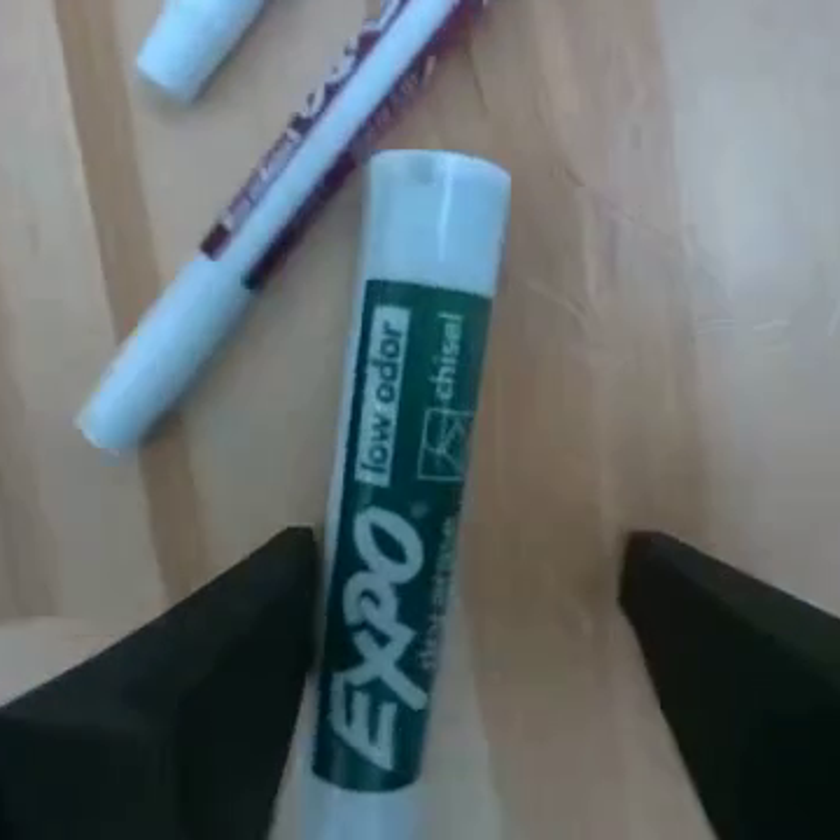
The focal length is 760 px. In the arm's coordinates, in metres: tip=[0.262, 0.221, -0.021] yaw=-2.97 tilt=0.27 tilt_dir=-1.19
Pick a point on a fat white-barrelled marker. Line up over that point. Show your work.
Fat white-barrelled marker: at (400, 493)
Going straight down, the gripper lands at: (473, 551)
Offset right in the picture: about -0.009 m
Offset up in the picture: about 0.014 m
Picture right, in the arm's axes = (cos(yaw), sin(yaw)) = (cos(-2.97), sin(-2.97)) = (-0.985, -0.171)
Picture up, in the arm's axes = (-sin(yaw), cos(yaw)) = (0.171, -0.985)
Move = offset right * picture right + offset up * picture up = -0.009 * (-0.985, -0.171) + 0.014 * (0.171, -0.985) = (0.011, -0.012) m
Target = tip + move = (0.262, 0.221) + (0.011, -0.012) = (0.273, 0.209) m
Length of the move = sqrt(0.011^2 + (-0.012)^2) = 0.016 m
Already lined up (within 0.02 m)? 0.016 < 0.02, so yes
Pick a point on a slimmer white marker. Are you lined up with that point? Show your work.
Slimmer white marker: at (271, 222)
Going straight down, the gripper lands at: (473, 551)
Offset right in the picture: about -0.026 m
Offset up in the picture: about 0.044 m
Picture right, in the arm's axes = (cos(yaw), sin(yaw)) = (cos(-2.97), sin(-2.97)) = (-0.985, -0.171)
Picture up, in the arm's axes = (-sin(yaw), cos(yaw)) = (0.171, -0.985)
Move = offset right * picture right + offset up * picture up = -0.026 * (-0.985, -0.171) + 0.044 * (0.171, -0.985) = (0.033, -0.039) m
Target = tip + move = (0.262, 0.221) + (0.033, -0.039) = (0.295, 0.182) m
Length of the move = sqrt(0.033^2 + (-0.039)^2) = 0.051 m
Lined up (within 0.02 m)? 0.051 >= 0.02, so no
